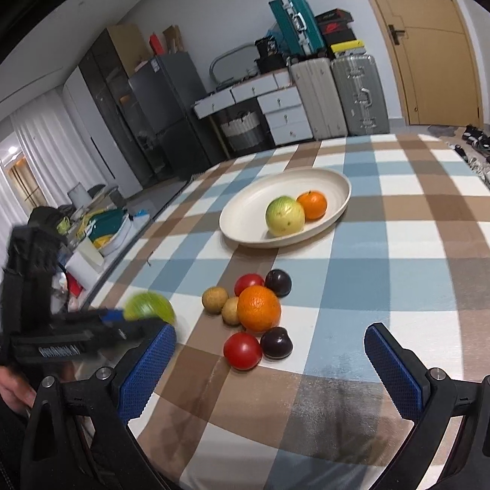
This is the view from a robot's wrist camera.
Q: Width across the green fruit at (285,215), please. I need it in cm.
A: 4.5cm
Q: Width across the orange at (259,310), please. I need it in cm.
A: 3.7cm
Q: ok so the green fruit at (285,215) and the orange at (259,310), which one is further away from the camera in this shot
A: The green fruit
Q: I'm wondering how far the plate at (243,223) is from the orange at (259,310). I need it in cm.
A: 19.5cm
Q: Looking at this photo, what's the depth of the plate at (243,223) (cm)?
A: 35.3cm
